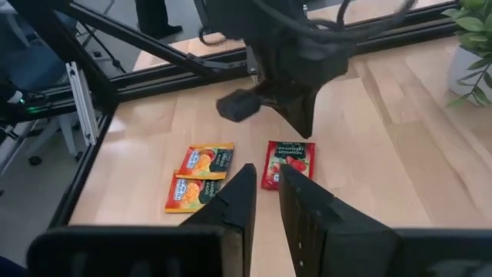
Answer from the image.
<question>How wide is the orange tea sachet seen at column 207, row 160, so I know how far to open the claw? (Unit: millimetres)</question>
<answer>74 mm</answer>
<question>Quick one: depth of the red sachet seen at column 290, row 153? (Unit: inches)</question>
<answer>13.7 in</answer>
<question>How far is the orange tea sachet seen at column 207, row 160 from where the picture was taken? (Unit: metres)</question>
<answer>0.368 m</answer>
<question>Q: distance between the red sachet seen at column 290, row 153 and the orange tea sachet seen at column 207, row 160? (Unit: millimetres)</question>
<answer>121 mm</answer>
